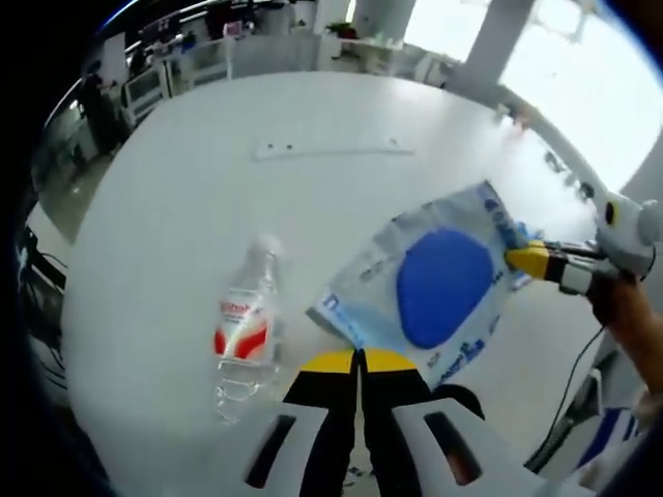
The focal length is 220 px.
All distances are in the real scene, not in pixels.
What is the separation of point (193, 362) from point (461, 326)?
0.828ft

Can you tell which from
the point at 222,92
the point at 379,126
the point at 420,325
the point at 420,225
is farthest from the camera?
the point at 222,92

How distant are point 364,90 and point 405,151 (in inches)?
13.99

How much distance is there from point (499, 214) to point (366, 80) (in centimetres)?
74.1

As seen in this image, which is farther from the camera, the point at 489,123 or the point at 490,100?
the point at 490,100

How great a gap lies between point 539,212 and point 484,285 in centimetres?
43.8

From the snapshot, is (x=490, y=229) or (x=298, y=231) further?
(x=298, y=231)

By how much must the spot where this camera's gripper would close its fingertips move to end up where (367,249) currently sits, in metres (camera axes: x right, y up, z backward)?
(0.013, 0.055, -0.034)

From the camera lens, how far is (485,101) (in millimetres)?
1763

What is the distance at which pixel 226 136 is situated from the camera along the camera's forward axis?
33.0 cm

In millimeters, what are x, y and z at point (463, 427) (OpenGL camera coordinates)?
(33, -52, -45)

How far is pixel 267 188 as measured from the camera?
0.906 ft

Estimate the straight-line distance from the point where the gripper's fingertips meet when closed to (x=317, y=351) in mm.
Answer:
83

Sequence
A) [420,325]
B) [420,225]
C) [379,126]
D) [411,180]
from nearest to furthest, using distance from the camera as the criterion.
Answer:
[420,325] < [420,225] < [411,180] < [379,126]

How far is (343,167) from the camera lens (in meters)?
0.321

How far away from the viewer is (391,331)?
5.68 inches

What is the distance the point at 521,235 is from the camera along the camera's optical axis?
17.8 centimetres

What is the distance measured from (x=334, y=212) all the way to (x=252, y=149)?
19.8cm

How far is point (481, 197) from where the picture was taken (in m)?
0.186

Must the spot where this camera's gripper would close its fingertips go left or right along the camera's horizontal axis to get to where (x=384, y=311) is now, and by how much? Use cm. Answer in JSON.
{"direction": "right", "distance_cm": 2.5}

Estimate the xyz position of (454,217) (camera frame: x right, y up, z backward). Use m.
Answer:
(0.092, 0.034, -0.182)

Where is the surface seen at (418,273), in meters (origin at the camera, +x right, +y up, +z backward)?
(0.049, -0.014, -0.159)

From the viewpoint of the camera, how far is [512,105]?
1477 mm

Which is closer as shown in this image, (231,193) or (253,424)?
(253,424)

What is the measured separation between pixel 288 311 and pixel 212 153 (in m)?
0.313

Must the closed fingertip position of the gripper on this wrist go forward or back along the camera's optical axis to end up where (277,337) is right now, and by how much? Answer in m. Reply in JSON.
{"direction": "forward", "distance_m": 0.030}

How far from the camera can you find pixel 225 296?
152 millimetres
